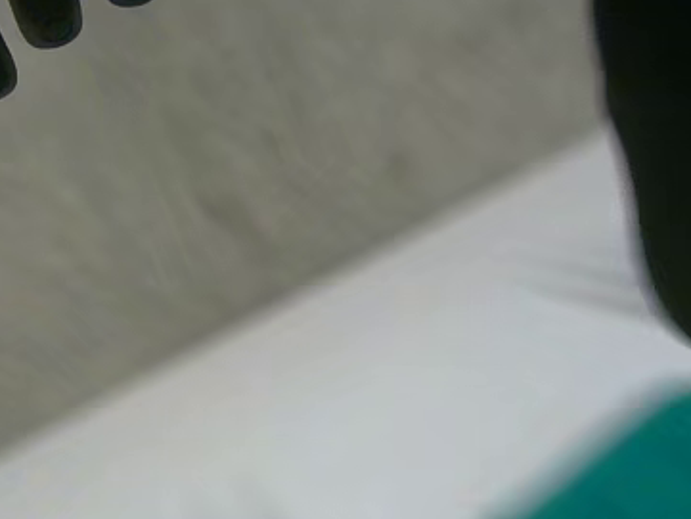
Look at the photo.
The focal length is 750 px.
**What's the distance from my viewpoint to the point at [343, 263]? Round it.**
That's 75cm.

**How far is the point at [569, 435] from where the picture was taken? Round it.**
Looks like 41cm.

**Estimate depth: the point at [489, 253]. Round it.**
The point at [489, 253] sits about 66cm away.

